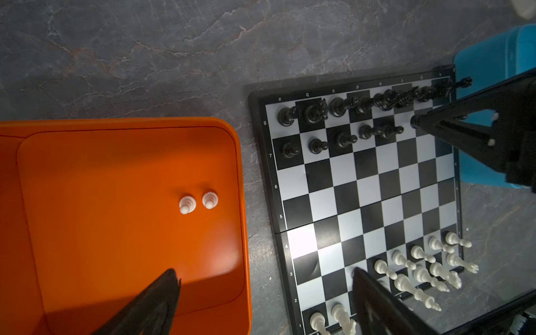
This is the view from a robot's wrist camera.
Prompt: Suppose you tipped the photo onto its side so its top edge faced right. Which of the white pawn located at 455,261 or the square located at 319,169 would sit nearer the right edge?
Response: the square

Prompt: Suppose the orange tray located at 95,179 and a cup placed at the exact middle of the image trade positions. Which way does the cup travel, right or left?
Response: left

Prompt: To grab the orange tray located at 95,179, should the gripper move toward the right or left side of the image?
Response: left

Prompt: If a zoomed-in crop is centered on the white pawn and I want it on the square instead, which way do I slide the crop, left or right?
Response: left

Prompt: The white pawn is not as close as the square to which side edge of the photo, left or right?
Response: left

